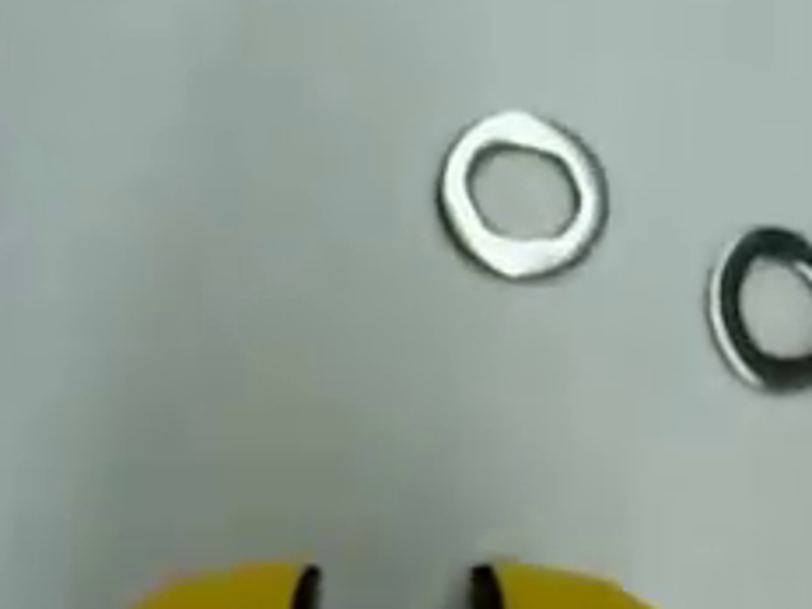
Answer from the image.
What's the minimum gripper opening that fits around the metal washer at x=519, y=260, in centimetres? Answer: 3.5
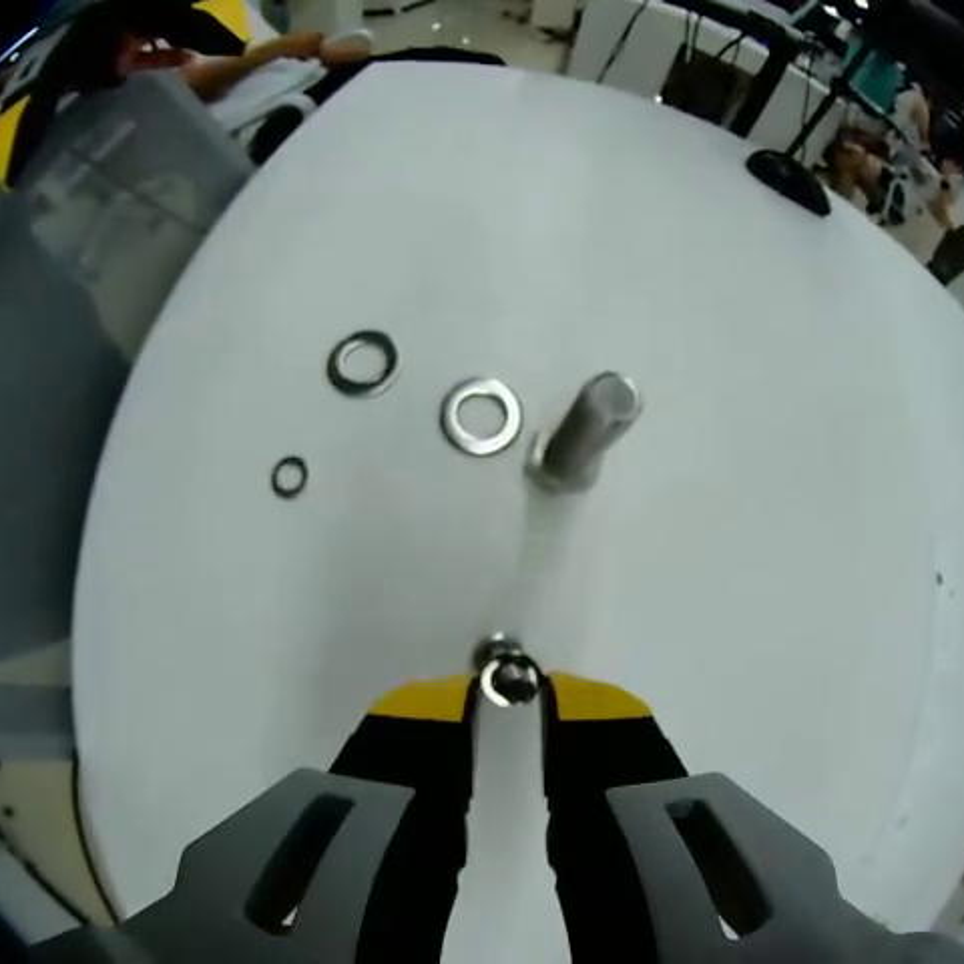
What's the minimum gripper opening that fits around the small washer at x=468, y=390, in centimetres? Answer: 3.4
